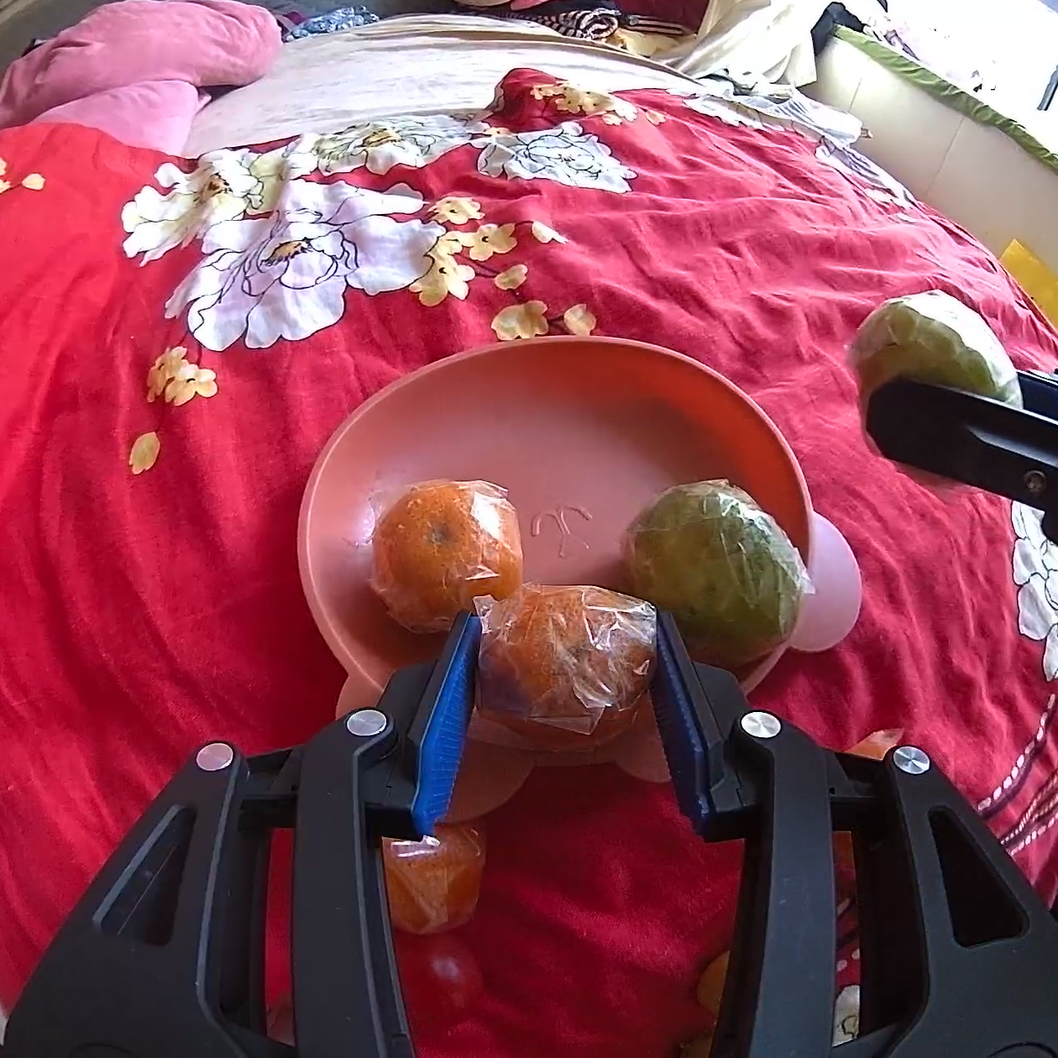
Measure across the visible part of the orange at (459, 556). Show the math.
Actual span ~ 3.7 cm
Edges: (373, 556), (521, 556)
Span in pixels = 521 - 373 = 148 px
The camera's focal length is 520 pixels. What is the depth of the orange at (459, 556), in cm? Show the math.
Depth = focal length * actual span / span in pixels = 520 * 3.7 / 148 = 13.0 cm
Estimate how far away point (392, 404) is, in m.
0.154
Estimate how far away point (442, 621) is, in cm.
12.0
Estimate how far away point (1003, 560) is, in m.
0.161
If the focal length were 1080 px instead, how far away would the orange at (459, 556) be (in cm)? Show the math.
Depth = focal length * actual span / span in pixels = 1080 * 3.7 / 148 = 27.0 cm
